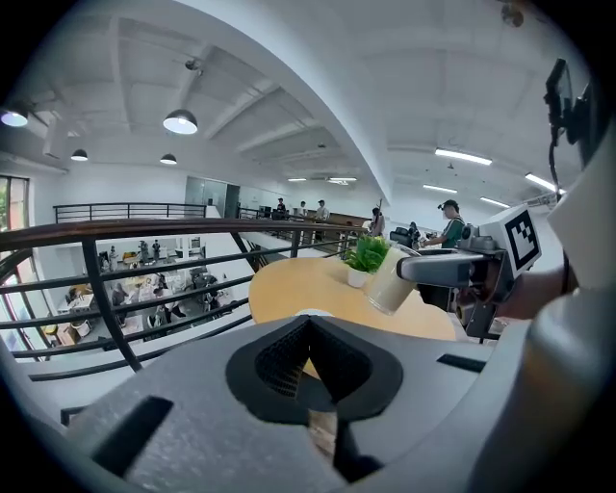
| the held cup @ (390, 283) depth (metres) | 0.15 |
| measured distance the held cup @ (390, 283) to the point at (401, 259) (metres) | 0.03 |
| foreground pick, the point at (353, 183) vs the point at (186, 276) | point at (186, 276) |
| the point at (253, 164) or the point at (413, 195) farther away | point at (253, 164) |
